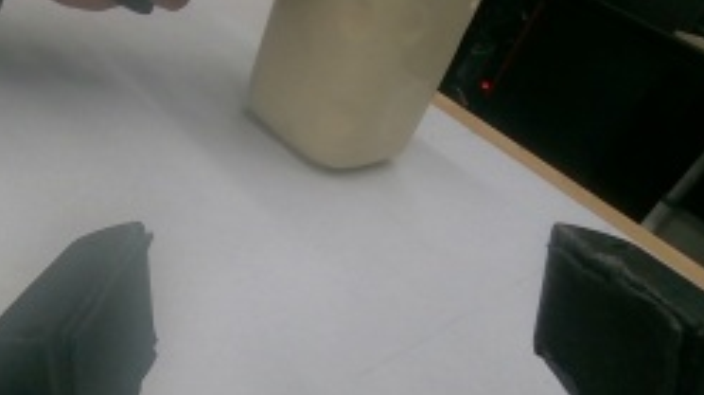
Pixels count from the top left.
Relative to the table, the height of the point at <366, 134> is 1.1in.
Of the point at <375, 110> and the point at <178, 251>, the point at <178, 251> is lower.
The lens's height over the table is 5.8in.
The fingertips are 3.3in off the table.
